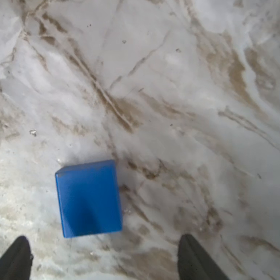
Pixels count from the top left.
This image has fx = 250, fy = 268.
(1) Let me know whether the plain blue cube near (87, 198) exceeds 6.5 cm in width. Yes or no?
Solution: no
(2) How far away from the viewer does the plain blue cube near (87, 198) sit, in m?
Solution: 0.118
